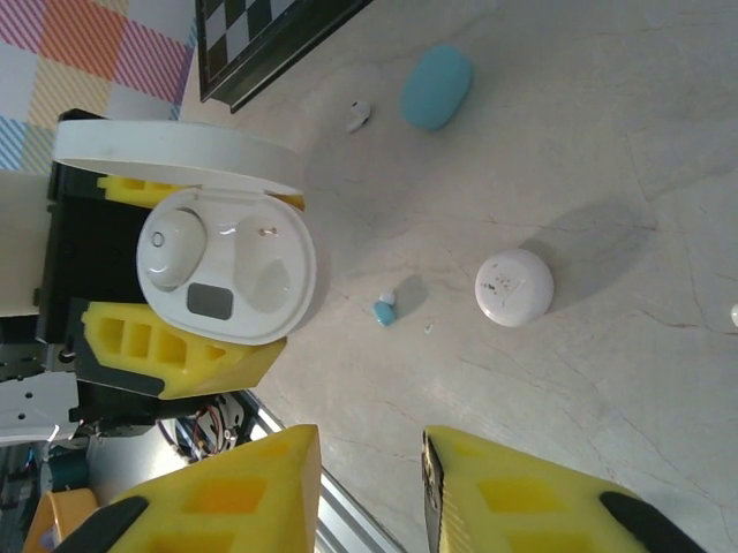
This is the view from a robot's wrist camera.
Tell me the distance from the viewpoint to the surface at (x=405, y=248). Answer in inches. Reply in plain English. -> The range from the camera to the surface at (x=405, y=248) is 14.3 inches.
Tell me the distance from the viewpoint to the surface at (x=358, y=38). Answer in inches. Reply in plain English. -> The range from the camera to the surface at (x=358, y=38) is 16.4 inches.
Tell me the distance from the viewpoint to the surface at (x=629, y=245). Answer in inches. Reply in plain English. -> The range from the camera to the surface at (x=629, y=245) is 10.1 inches.
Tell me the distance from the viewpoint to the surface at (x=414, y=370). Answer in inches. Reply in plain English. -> The range from the camera to the surface at (x=414, y=370) is 13.8 inches.
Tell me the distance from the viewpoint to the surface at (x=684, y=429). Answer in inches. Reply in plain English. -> The range from the camera to the surface at (x=684, y=429) is 9.2 inches.
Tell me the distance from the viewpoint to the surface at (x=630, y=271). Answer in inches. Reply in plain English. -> The range from the camera to the surface at (x=630, y=271) is 10.0 inches.
